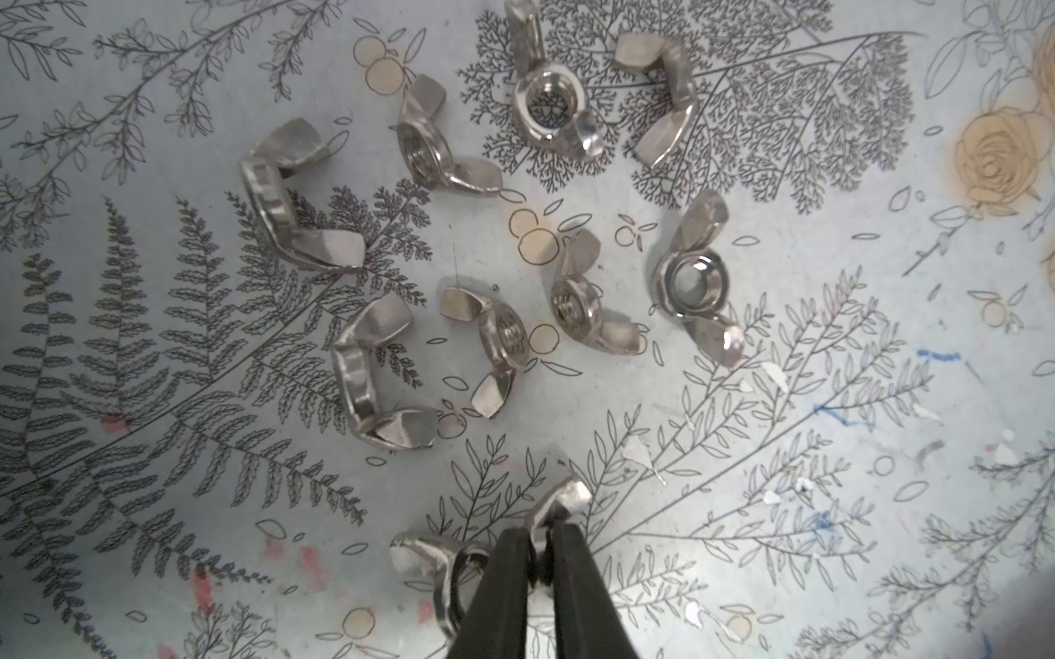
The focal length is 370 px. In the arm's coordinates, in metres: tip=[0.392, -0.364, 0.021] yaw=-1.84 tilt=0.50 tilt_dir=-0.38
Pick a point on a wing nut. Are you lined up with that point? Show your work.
Wing nut: at (445, 565)
Spot straight below the gripper: (533, 541)
Error right in the image ≈ -0.021 m
Error up in the image ≈ -0.003 m
Image right, in the arm's axes = (cos(yaw), sin(yaw)) = (cos(-1.84), sin(-1.84)) = (-0.266, -0.964)
Image up, in the arm's axes = (-sin(yaw), cos(yaw)) = (0.964, -0.266)
Move = error right × image right + error up × image up = -0.021 × (-0.266, -0.964) + (-0.003) × (0.964, -0.266) = (0.003, 0.021) m
Target = tip + move = (0.392, -0.364) + (0.003, 0.021) = (0.395, -0.343) m
Distance to move = √(0.003² + 0.021²) = 0.021 m
Lined up (within 0.02 m)? 0.021 ≥ 0.02, so no
